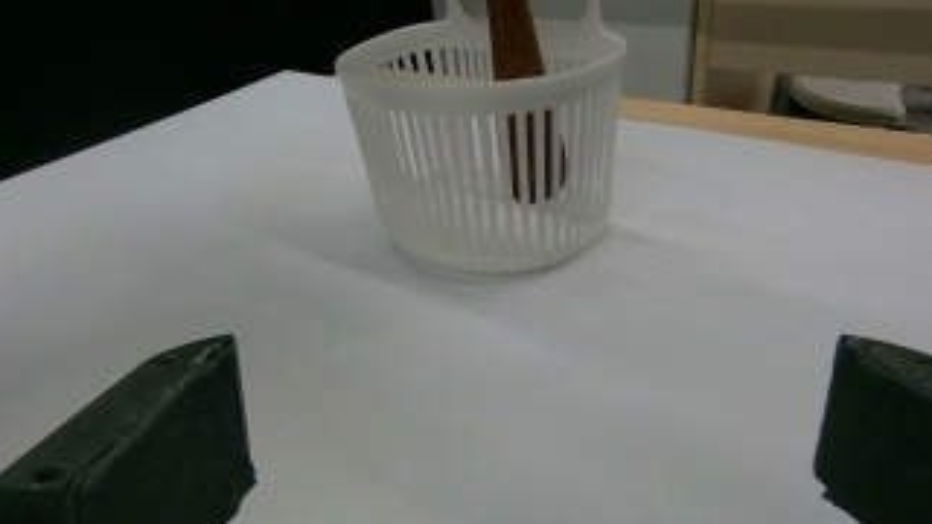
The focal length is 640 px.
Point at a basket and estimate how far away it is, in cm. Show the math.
Position in the image: (484, 176)
Opposite edges: (353, 123), (615, 123)
Size in pixels = 615 - 353 = 262 px
Physical size: about 12.2 cm
Depth = focal length * physical size / size in pixels = 640 * 12.2 / 262 = 29.8 cm
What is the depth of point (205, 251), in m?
0.369
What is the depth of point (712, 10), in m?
1.354
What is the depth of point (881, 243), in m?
0.297
